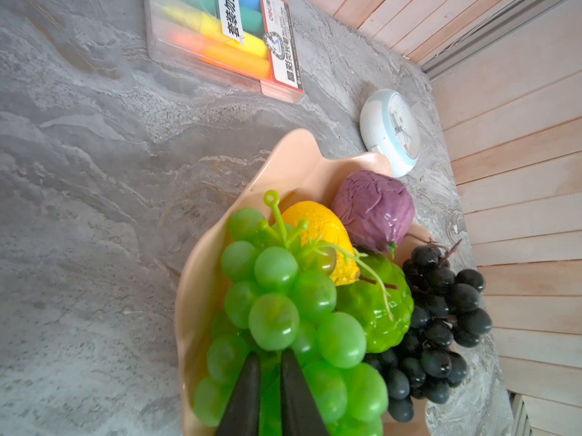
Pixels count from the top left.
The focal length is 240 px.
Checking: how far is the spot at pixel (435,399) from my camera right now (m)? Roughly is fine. Maybe 0.18 m.
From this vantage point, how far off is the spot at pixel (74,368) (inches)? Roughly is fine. Somewhere near 4 in.
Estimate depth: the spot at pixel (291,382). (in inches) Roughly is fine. Depth: 3 in.
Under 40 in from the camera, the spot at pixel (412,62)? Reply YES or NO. YES
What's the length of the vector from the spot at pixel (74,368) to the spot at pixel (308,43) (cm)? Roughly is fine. My estimate is 34 cm.
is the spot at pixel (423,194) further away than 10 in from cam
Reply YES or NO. YES
